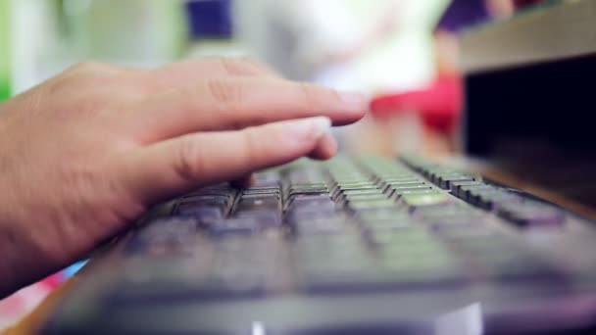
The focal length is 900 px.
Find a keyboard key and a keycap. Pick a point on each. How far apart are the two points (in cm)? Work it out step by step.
Keyboard key: pixel (531, 215), depth ≈ 19.7 cm
Keycap: pixel (164, 236), depth ≈ 19.6 cm
Gap in the image plane ≈ 8.1 cm
Depth gap = 19.7 - 19.6 = 0.1 cm
Total distance = √(gap in the image plane² + depth gap²) = √(8.1² + 0.1²) = 8.1 cm
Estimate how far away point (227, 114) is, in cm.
24.0
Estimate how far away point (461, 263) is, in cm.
17.4
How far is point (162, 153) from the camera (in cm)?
22.1
